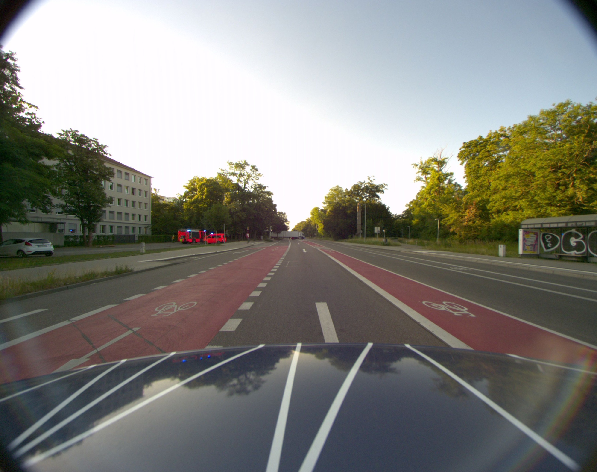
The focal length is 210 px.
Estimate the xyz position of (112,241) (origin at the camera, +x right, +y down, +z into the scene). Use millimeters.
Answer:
(-33324, 591, 37227)

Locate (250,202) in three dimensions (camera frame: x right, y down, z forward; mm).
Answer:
(-14330, -10555, 61270)

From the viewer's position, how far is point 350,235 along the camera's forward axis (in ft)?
203

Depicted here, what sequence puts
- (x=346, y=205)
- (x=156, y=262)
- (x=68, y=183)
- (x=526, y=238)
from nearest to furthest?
(x=156, y=262) → (x=526, y=238) → (x=68, y=183) → (x=346, y=205)

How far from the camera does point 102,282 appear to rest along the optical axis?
8001mm

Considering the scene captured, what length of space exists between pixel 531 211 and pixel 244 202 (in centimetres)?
4935

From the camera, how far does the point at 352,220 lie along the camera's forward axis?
216ft

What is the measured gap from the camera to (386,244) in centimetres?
3608

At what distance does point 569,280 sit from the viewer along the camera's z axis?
8682 millimetres

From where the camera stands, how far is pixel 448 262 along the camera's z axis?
13.9m

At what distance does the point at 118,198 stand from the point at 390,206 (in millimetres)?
71054

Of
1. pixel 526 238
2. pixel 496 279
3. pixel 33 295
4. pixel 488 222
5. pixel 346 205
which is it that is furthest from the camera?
pixel 346 205

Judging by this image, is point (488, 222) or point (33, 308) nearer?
point (33, 308)

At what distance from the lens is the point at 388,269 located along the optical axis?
418 inches

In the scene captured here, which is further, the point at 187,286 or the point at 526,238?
the point at 526,238

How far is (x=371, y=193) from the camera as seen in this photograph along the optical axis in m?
64.9

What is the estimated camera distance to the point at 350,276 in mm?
8502

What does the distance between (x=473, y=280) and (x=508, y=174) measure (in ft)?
89.4

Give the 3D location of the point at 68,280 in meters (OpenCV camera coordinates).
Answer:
(-7.89, 1.42, 7.17)

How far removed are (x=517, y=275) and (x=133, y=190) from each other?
228 ft

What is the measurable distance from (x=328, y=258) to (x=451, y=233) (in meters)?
29.7

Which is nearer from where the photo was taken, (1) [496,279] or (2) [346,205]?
(1) [496,279]

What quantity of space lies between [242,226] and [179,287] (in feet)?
159
